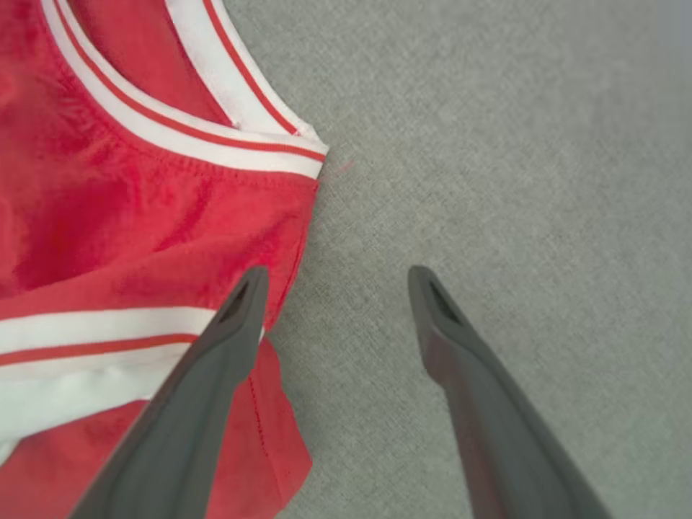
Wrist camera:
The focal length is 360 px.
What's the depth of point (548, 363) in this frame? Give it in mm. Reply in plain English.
That's 182 mm.
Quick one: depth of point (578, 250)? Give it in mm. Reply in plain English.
It's about 181 mm away.
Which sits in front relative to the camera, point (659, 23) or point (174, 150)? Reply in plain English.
It's point (174, 150).
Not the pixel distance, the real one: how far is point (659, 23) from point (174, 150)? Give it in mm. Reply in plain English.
They're about 271 mm apart.
